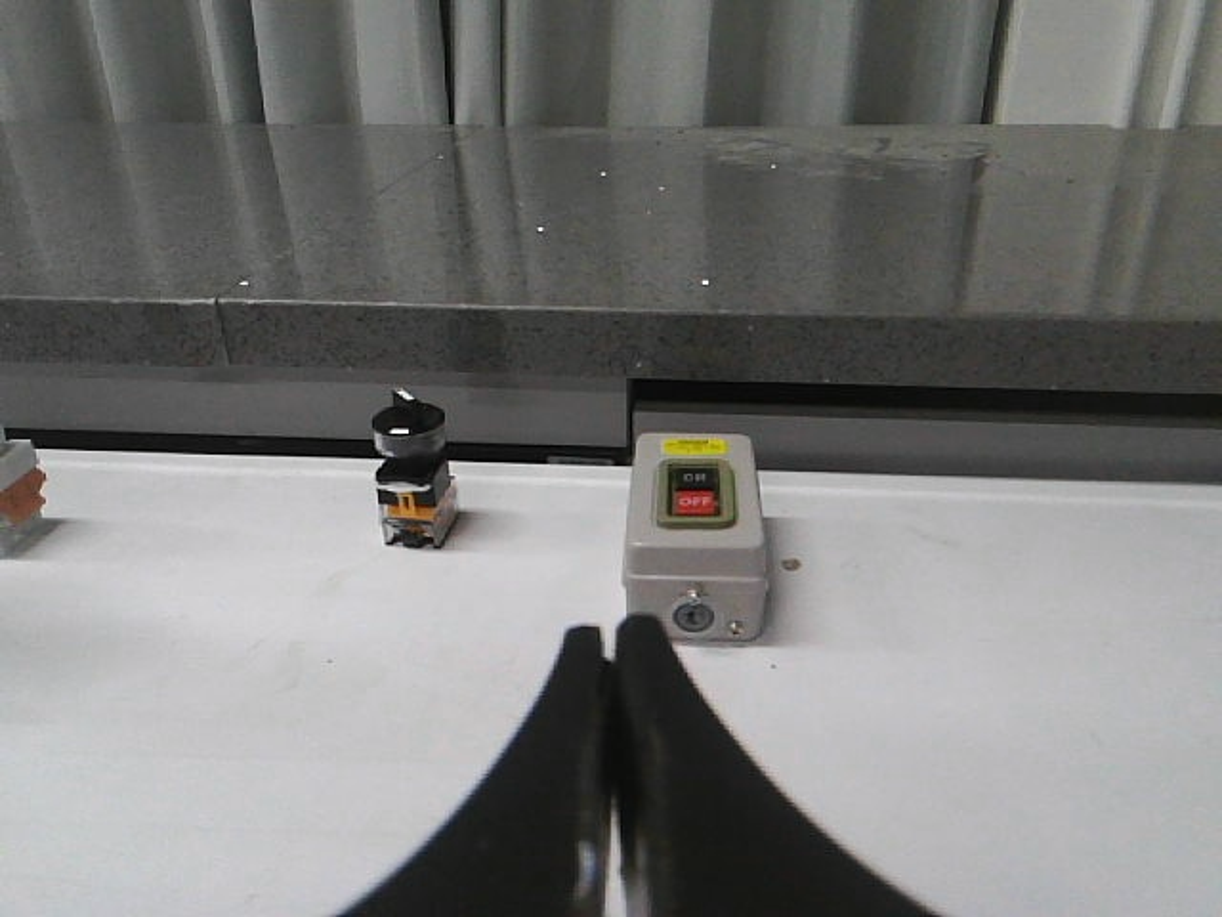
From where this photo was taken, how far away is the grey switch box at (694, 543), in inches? approx. 14.7 in
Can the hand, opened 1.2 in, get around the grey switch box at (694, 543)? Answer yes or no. no
